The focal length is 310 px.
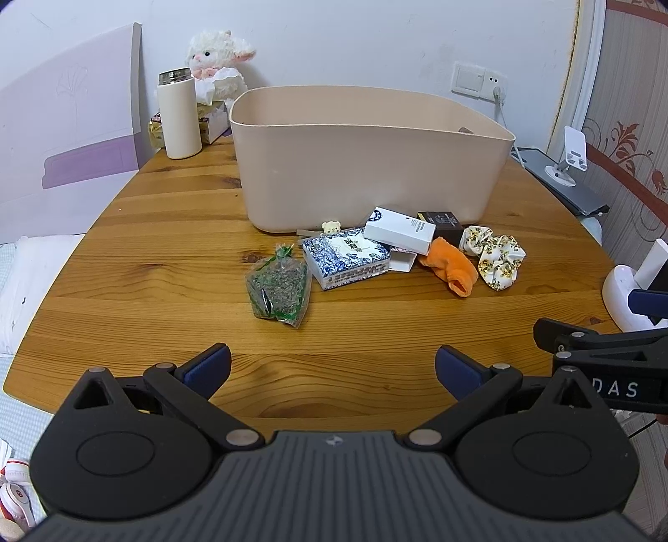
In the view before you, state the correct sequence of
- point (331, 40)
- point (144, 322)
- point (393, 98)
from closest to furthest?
point (144, 322) < point (393, 98) < point (331, 40)

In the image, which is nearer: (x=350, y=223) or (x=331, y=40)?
(x=350, y=223)

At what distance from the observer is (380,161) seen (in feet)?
0.829

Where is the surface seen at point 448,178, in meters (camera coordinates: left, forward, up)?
(-0.108, 0.276, 0.090)

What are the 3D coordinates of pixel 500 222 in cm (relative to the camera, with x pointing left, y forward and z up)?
(-21.5, 36.2, 6.3)

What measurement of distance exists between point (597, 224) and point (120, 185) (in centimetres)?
122.3

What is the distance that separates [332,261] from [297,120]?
0.251 meters

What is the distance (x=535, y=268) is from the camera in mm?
298

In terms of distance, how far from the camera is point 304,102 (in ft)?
1.247

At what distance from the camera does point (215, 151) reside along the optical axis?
47.9 cm

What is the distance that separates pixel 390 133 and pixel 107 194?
0.759m

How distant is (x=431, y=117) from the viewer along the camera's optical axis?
0.410 meters

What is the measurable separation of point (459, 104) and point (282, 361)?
400 millimetres

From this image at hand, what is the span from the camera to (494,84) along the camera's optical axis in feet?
2.122

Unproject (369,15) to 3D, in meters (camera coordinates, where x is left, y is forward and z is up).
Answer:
(-0.079, 0.531, 0.588)

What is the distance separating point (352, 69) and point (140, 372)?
2.410ft

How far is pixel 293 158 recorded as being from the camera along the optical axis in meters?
0.240

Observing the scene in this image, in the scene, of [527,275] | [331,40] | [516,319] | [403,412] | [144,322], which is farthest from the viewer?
[331,40]

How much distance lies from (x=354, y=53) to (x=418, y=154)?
53.8 centimetres

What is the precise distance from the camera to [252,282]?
0.748ft

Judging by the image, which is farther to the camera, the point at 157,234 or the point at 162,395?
the point at 157,234

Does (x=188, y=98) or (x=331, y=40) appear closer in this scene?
(x=188, y=98)

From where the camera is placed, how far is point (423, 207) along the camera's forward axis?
298 mm
